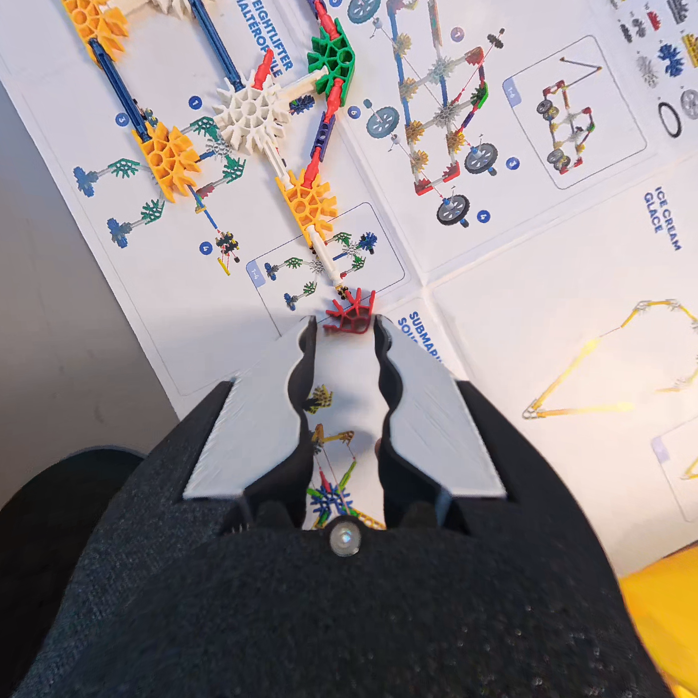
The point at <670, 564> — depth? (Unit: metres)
approx. 0.156 metres
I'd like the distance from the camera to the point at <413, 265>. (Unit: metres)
approx. 0.156 metres
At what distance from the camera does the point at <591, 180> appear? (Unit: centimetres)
approx. 15.4 centimetres
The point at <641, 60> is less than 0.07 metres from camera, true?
no
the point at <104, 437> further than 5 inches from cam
yes
